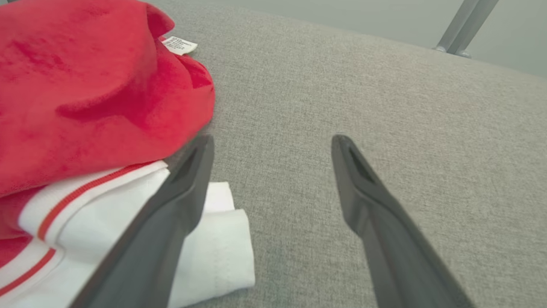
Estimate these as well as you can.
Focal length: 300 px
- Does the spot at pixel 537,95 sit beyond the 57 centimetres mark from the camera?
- Nope
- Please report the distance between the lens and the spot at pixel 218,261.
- 12.6 centimetres
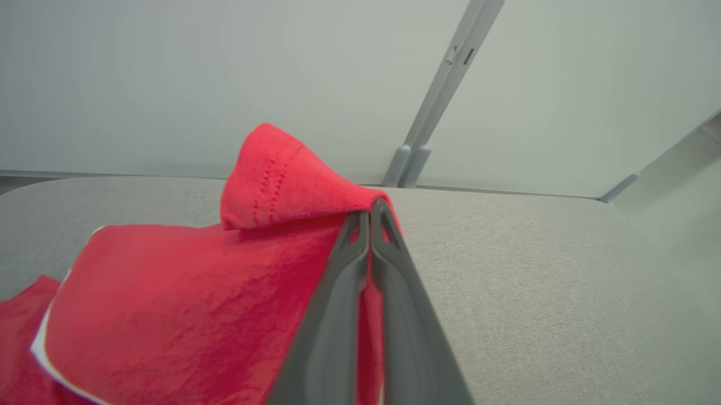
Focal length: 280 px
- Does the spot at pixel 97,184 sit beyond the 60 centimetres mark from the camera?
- Nope
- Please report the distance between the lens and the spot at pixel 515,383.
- 28.4 centimetres
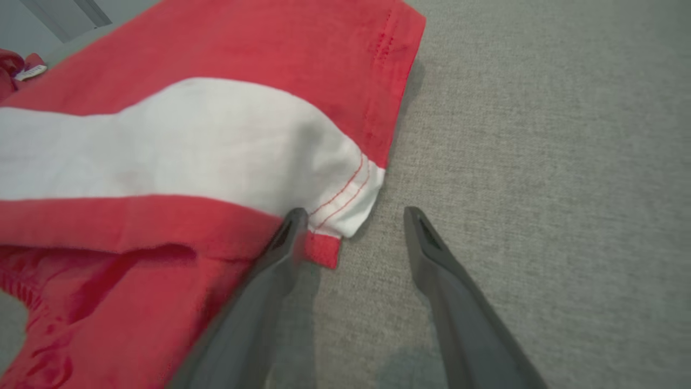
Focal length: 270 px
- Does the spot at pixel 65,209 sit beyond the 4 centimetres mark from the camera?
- Yep
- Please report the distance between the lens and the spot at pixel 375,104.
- 11.5 centimetres
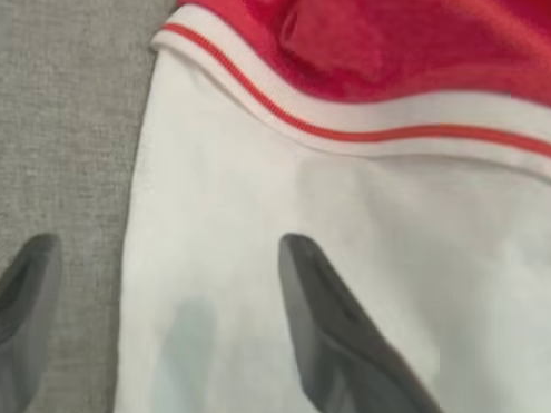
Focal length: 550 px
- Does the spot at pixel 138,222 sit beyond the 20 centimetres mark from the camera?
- Nope
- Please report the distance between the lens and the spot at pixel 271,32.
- 16.8 centimetres
